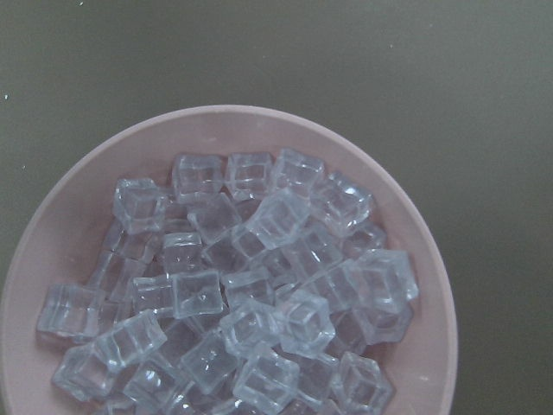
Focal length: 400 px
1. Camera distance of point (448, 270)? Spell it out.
Ten inches.
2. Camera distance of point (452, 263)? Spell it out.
Ten inches.
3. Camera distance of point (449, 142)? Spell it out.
Eleven inches.
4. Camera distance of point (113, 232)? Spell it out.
Nine inches.
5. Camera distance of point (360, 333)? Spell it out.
Eight inches.
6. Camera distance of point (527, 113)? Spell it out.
Eleven inches.
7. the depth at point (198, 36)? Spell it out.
Twelve inches.
